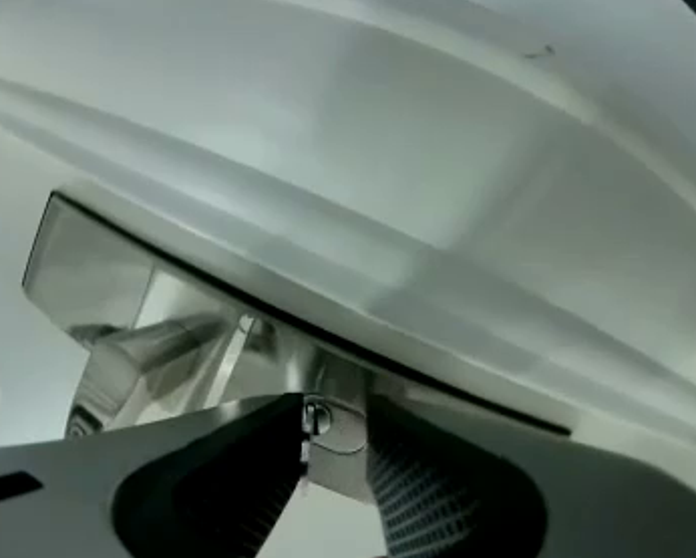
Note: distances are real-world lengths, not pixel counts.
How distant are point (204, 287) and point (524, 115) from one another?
0.146 meters

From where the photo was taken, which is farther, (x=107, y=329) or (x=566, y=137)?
(x=107, y=329)

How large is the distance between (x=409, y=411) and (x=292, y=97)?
11.8cm

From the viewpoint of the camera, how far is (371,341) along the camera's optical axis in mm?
135

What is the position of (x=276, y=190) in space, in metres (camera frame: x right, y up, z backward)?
(-0.026, 0.032, -0.105)

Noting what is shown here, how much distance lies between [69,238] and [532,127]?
0.228 m

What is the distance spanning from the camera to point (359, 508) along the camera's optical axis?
14.4 centimetres

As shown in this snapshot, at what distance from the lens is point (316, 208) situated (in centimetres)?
10.5

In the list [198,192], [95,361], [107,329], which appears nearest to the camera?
[95,361]

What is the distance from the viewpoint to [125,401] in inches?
3.11

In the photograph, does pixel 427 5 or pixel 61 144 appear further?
pixel 61 144

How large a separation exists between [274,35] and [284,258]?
8.5 centimetres

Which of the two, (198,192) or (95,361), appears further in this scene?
(198,192)

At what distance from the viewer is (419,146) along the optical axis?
0.318 feet

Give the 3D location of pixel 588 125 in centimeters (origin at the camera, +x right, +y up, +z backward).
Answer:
(8.9, 5.3, -8.7)

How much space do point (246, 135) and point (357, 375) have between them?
10.9 cm

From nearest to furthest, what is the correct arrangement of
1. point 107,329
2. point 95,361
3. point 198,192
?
point 95,361 < point 198,192 < point 107,329

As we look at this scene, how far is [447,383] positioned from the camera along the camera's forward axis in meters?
0.136

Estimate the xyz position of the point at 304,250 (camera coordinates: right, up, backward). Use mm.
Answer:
(-16, 10, -108)

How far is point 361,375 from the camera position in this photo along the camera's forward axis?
132 mm

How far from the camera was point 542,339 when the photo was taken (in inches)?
4.41

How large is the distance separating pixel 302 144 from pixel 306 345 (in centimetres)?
8.3

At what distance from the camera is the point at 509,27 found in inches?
3.29
